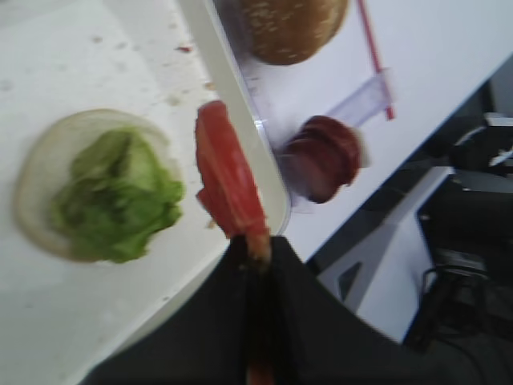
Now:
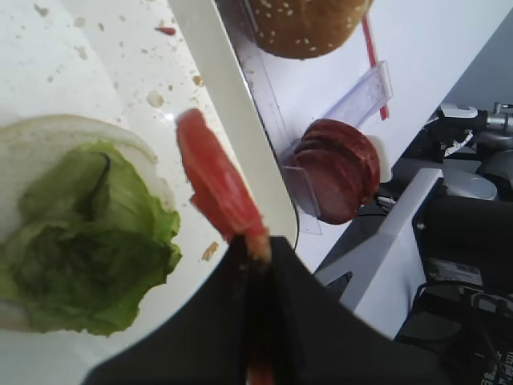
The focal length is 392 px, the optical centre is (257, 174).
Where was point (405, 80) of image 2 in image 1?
[414, 85]
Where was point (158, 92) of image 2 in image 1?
[175, 95]
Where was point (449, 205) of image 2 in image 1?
[455, 201]
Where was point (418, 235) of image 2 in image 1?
[423, 226]
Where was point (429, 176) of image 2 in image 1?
[438, 172]
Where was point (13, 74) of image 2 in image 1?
[71, 81]
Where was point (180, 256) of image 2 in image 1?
[183, 213]
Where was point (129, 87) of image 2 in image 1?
[152, 90]
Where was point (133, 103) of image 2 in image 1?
[154, 102]
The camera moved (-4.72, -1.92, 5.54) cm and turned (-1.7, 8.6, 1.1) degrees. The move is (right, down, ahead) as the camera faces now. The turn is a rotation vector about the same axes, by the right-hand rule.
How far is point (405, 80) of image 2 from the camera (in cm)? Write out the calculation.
Match in image 1: (414, 85)
Lens distortion: small
With the camera's turn undone = (414, 85) rotated by (1.7, -8.6, -1.1) degrees = (348, 75)
Disparity in x = 348 − 405 = -57 px
Pixels from centre = 348 − 257 = 91 px
Depth = (focal length × move right − pixels from centre × move ahead) ÷ disparity = (392 × (-4.72) − 91 × 5.54) ÷ (-57) = (-1850.24 − 504.14) ÷ (-57) = -2354.38 ÷ (-57) = 41.3 cm
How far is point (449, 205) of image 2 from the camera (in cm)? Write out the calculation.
Match in image 1: (455, 201)
Lens distortion: small
With the camera's turn undone = (455, 201) rotated by (1.7, -8.6, -1.1) degrees = (386, 185)
Disparity in x = 386 − 449 = -63 px
Pixels from centre = 386 − 257 = 129 px
Depth = (focal length × move right − pixels from centre × move ahead) ÷ disparity = (392 × (-4.72) − 129 × 5.54) ÷ (-63) = (-1850.24 − 714.66) ÷ (-63) = -2564.9 ÷ (-63) = 40.7 cm
